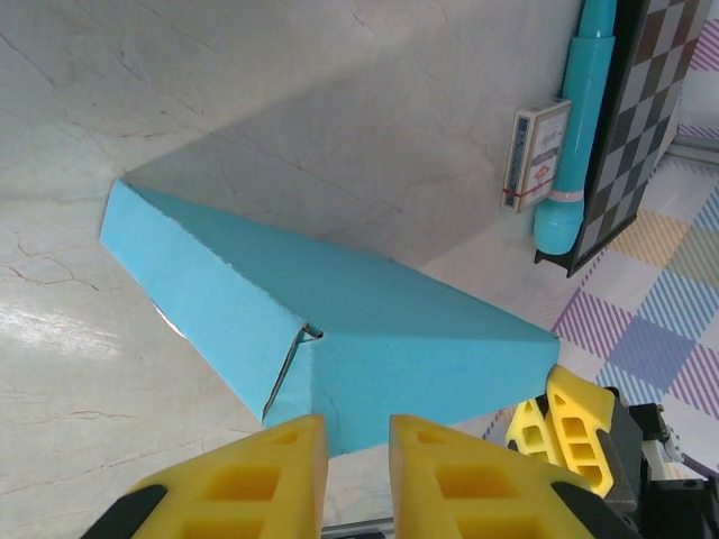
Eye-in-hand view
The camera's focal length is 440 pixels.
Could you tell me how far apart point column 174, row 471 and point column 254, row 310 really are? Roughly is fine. 0.05 m
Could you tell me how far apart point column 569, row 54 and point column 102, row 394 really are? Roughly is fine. 0.42 m
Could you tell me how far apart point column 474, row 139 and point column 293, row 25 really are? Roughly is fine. 0.18 m
